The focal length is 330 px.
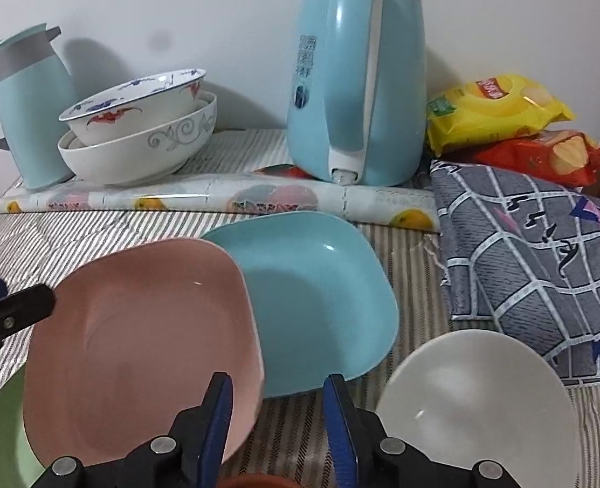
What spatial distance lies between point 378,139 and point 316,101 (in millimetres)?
64

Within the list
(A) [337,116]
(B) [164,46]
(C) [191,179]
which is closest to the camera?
(A) [337,116]

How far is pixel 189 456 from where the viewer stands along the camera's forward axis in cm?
6.5

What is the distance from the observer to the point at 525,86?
0.283m

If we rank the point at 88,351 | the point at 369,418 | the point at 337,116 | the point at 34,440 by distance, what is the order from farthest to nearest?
the point at 337,116
the point at 88,351
the point at 34,440
the point at 369,418

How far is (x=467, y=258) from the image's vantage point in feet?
0.721

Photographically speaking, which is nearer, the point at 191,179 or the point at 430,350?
the point at 430,350

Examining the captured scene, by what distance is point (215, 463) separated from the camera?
0.226ft

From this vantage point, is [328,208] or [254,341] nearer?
[254,341]

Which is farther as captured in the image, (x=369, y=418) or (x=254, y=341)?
(x=254, y=341)

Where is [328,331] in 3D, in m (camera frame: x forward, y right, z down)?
(0.217, 0.019, 0.058)

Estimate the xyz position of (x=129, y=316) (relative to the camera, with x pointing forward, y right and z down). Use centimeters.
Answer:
(18.5, -10.7, 4.3)

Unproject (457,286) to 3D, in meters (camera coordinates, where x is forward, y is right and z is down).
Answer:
(0.224, 0.117, 0.027)

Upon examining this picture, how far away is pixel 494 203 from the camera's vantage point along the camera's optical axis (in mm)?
235

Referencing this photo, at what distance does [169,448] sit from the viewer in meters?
0.065

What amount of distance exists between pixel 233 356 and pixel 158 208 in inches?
8.08

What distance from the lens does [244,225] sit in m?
0.259

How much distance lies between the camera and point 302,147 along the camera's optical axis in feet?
1.065

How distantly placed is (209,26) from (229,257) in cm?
35.5

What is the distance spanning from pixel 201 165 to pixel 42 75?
26.9 centimetres

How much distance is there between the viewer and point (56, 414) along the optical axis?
0.432 ft

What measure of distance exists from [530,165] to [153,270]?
1.145 feet

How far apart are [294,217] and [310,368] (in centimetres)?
11.9
